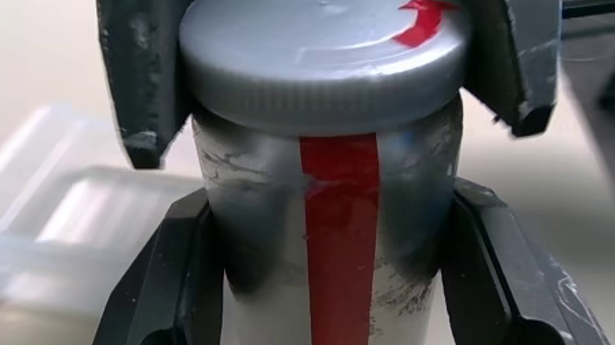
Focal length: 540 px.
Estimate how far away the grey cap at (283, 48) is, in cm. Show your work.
Physical span ≈ 4.6 cm
Endpoints: (181, 48), (466, 48)
Apparent span = 466 - 181 = 285 px
Depth = focal length · physical span / apparent span = 540 · 4.6 / 285 = 8.7 cm
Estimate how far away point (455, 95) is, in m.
0.088
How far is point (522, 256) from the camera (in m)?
0.090
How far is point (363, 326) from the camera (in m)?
0.107
